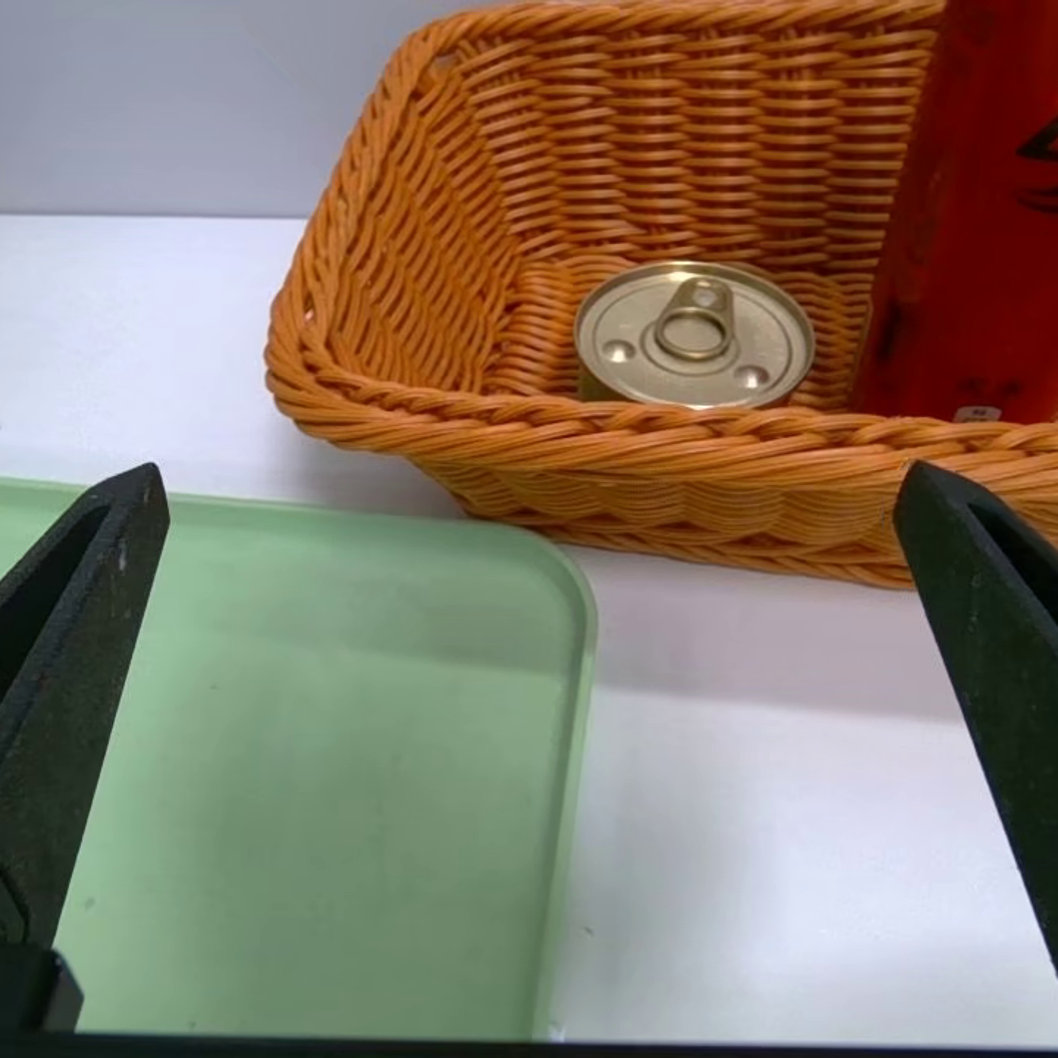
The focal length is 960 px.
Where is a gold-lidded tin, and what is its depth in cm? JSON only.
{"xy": [695, 335], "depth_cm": 27.0}
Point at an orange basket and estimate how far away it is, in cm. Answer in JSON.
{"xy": [597, 137], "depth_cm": 33.0}
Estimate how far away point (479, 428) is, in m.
0.20
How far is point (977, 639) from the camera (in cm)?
10.5
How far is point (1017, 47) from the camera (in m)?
0.19
